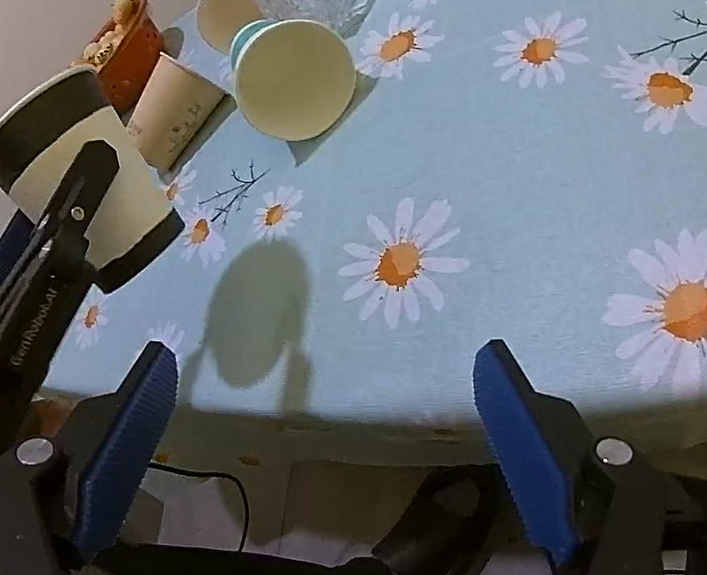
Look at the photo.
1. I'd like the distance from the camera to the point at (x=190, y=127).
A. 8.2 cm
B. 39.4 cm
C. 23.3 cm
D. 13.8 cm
B
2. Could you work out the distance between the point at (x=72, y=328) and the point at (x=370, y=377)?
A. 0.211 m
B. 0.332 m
B
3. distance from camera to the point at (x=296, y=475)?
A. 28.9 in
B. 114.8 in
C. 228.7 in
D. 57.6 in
A
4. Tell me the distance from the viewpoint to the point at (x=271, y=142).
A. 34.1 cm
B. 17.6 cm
A
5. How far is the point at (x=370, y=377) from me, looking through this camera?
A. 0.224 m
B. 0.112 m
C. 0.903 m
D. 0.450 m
A
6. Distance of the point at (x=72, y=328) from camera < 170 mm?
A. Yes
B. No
B
